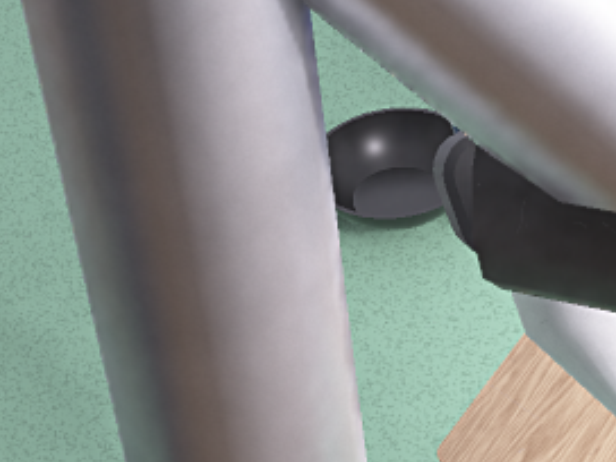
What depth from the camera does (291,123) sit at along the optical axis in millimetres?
541

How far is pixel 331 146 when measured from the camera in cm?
139.3

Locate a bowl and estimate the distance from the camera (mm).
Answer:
(388, 168), 1404 mm

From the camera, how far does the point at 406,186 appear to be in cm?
138.7

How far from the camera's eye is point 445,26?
521mm

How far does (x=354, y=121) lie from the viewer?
1400 millimetres

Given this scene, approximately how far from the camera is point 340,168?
139.4cm

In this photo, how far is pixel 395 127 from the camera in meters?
1.406

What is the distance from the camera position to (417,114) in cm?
140.0
